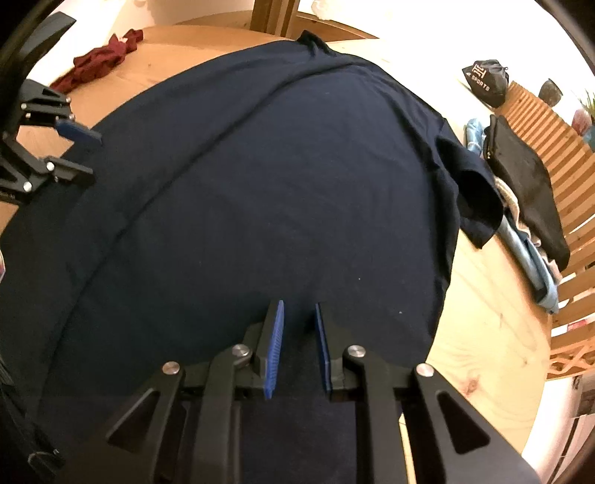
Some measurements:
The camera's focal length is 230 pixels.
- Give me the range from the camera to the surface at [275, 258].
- It's roughly 0.145 meters from the lens.
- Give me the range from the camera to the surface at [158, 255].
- It's roughly 0.130 meters from the lens.
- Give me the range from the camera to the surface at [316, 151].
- It's roughly 0.192 meters from the lens.
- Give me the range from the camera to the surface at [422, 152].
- It's roughly 0.227 meters from the lens.
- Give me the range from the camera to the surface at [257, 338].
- It's roughly 0.087 meters from the lens.
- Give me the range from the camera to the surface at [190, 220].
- It's roughly 0.143 meters from the lens.
